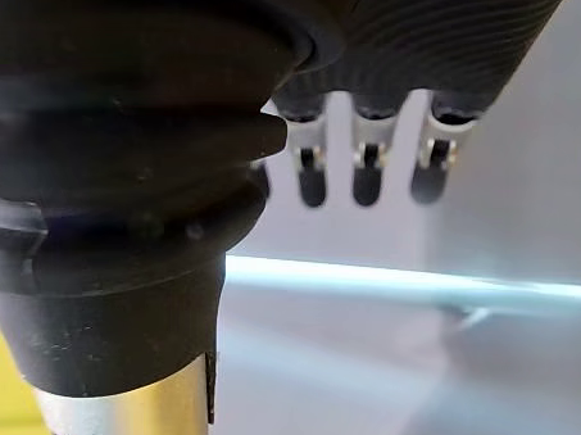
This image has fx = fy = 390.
Give me the range from the camera to point (x=214, y=164).
Answer: ~6 centimeters.
Estimate the distance that separates point (x=407, y=330) and point (x=57, y=417).
Answer: ~72 centimeters.
At what distance from the camera does point (x=407, y=330) appear?
Answer: ~72 centimeters.
Hey, which is nearer the camera, point (x=467, y=271) or point (x=57, y=417)?
Answer: Point (x=57, y=417).
Estimate the distance from the camera to point (x=417, y=286).
Answer: ~74 centimeters.
Is the gap between the camera and point (x=531, y=187) smaller than 38 centimeters?
Answer: No.
